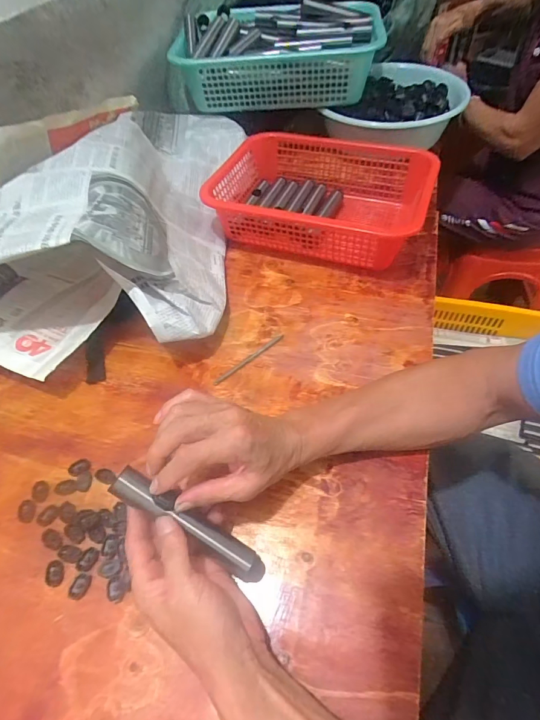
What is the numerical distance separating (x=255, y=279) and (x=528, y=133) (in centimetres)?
55.4

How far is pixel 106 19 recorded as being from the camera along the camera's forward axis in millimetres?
606

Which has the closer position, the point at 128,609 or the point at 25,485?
the point at 128,609

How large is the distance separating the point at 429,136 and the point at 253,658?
792 mm

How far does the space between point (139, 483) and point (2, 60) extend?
21.70 inches

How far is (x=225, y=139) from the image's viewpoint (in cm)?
69.9

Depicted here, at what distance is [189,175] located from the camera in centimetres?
68.0

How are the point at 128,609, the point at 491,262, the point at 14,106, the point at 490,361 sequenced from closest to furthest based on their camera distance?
the point at 128,609 → the point at 490,361 → the point at 14,106 → the point at 491,262

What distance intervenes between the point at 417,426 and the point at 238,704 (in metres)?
0.27

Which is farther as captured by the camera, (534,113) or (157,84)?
(157,84)

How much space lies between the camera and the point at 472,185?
2.715 feet

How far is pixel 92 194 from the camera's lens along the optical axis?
46.4cm

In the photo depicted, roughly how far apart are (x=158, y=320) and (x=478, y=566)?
0.48m

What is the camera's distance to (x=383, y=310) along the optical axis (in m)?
0.54

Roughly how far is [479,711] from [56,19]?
974mm

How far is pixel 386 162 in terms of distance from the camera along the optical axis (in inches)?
25.63

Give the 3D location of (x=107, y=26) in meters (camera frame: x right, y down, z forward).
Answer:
(-0.260, -0.535, 0.613)

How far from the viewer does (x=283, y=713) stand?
0.26m

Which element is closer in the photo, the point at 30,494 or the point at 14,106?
the point at 30,494

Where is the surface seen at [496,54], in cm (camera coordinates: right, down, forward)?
(48.3, -65.2, 81.5)

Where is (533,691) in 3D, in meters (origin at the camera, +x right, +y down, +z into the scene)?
(0.261, 0.328, 0.379)

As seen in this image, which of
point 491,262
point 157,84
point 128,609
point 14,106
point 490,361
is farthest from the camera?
point 491,262

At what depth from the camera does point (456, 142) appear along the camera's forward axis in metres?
0.81
